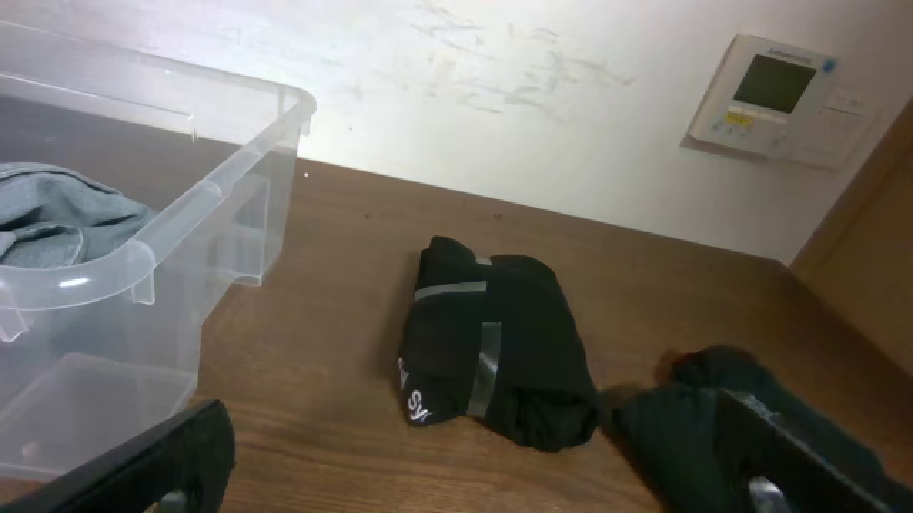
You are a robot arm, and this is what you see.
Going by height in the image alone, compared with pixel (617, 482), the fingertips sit higher.
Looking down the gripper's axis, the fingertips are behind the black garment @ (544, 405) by 15.0 centimetres.
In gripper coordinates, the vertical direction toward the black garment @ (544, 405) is down.
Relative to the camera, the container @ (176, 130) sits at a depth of 38.3 centimetres.
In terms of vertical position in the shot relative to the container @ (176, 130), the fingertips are further down.
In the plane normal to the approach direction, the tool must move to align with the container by 23.3 centimetres left and 0.7 centimetres up.
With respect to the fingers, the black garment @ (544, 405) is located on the right.
